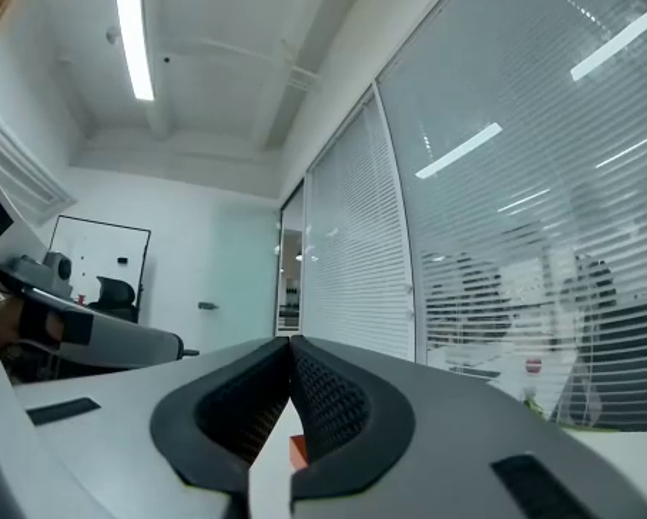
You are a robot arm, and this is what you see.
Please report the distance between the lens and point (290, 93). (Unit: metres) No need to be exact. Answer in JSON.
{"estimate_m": 2.14}
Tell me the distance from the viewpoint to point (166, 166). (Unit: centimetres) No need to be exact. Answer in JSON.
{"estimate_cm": 221}
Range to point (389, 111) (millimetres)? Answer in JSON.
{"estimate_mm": 961}
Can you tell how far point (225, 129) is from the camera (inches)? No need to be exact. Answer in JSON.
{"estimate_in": 100}
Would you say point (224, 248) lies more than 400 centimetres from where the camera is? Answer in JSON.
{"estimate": false}
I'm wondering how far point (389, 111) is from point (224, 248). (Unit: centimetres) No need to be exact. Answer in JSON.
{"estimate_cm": 218}
